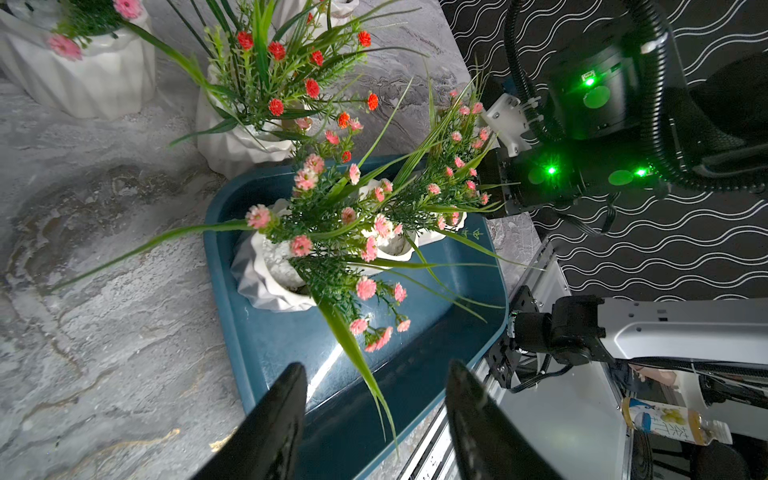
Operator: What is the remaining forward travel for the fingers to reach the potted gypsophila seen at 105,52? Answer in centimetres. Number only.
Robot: 14.0
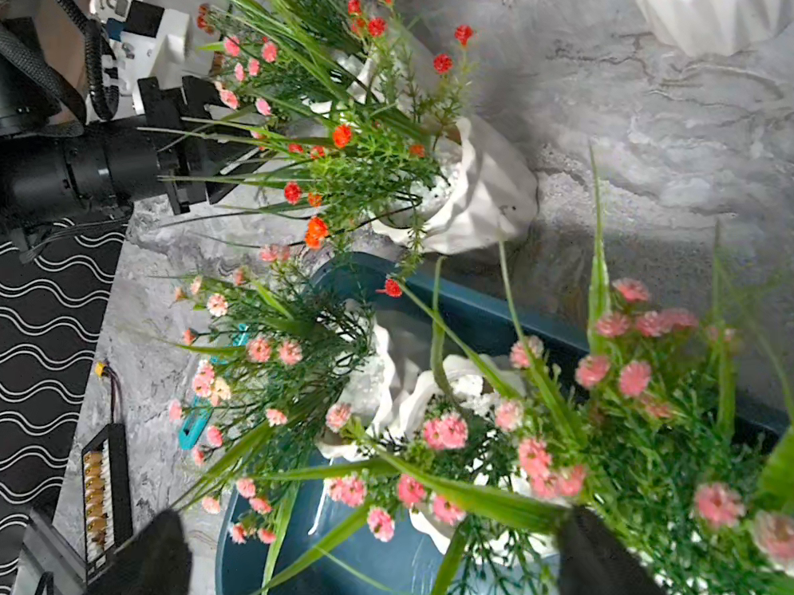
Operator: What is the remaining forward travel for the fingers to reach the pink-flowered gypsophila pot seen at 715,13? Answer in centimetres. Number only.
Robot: 22.1
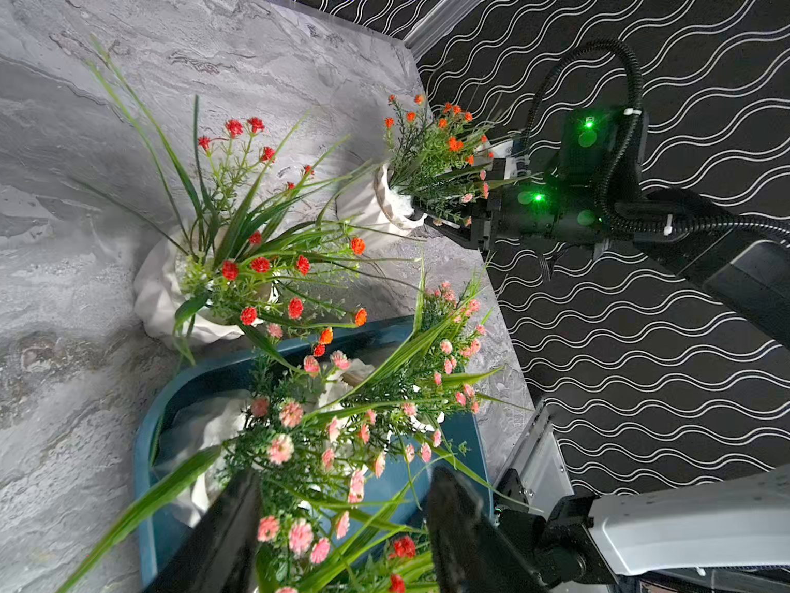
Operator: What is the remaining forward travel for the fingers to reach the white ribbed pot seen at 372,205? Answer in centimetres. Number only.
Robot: 35.5
